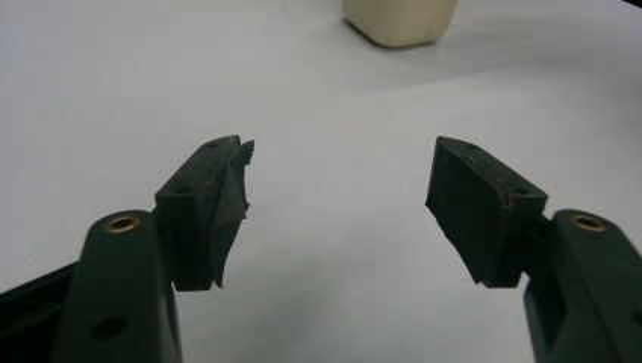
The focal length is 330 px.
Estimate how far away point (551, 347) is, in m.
0.06
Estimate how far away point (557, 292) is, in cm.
6.6
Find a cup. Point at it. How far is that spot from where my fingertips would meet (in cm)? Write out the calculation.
Where the fingertips would meet: pixel (335, 167), depth ≈ 10.8 cm
Cup: pixel (398, 21), depth ≈ 26.3 cm
Forward = object depth - fingertip depth = 26.3 - 10.8 = 15.5 cm
Right of the fingertips ≈ 5.8 cm
Down from the fingertips ≈ -12.4 cm
Distance = √(forward² + right² + down²) = √(15.5² + 5.8² + (-12.4)²) = 20.7 cm
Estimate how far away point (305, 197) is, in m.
0.17
